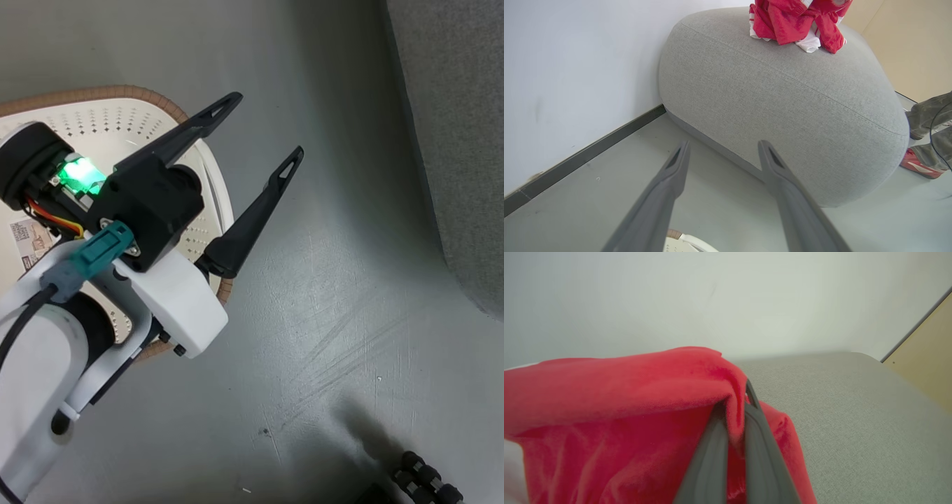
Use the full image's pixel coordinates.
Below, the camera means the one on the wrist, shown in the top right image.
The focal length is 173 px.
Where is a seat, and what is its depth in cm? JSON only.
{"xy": [783, 105], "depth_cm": 30.2}
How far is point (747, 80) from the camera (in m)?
0.313
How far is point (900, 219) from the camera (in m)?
0.540
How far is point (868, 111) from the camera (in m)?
0.272
